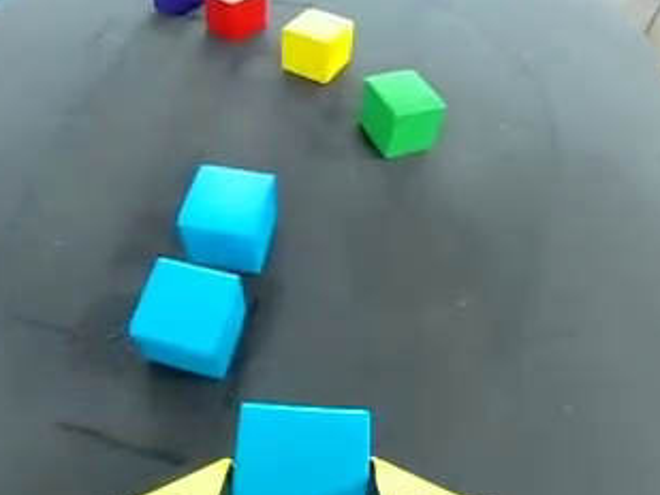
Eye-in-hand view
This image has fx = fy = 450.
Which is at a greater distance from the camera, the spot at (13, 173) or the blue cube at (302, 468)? the spot at (13, 173)
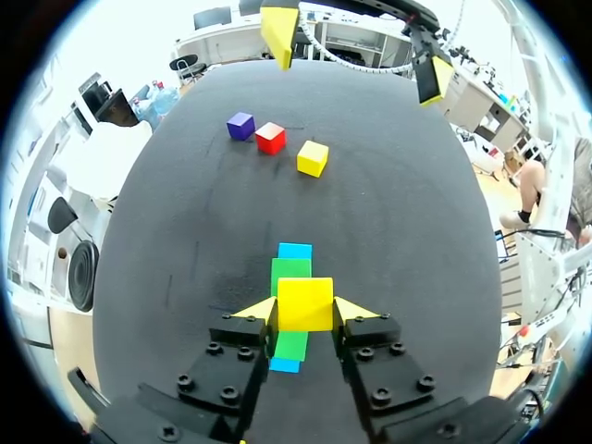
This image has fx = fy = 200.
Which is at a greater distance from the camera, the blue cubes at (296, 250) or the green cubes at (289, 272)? the blue cubes
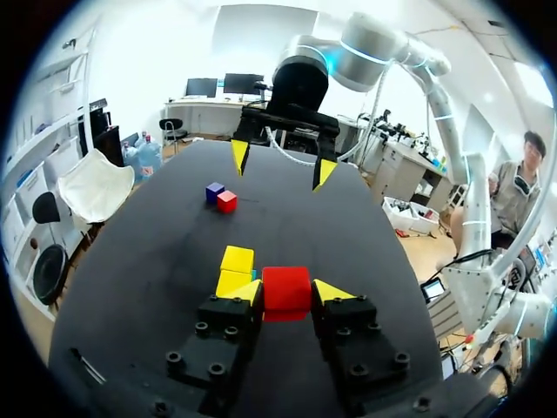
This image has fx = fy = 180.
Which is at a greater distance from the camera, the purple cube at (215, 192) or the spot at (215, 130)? the spot at (215, 130)
